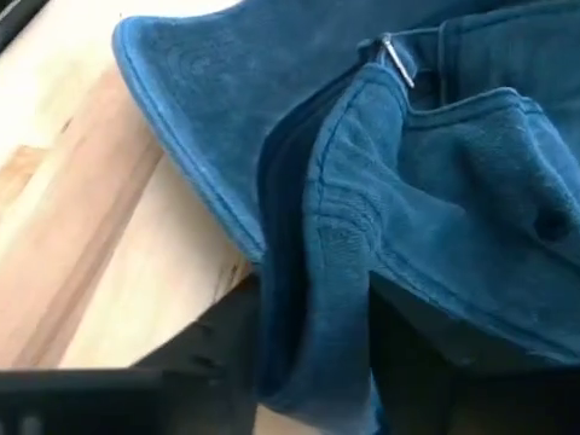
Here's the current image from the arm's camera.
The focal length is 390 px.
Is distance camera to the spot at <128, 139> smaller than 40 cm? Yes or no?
yes
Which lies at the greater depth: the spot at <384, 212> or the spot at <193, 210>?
Farther: the spot at <193, 210>
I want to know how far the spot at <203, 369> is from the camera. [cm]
It's 5.6 cm away.
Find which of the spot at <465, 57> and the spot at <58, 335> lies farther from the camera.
Looks like the spot at <465, 57>.
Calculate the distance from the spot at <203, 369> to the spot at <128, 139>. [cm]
Approximately 13.4 cm.
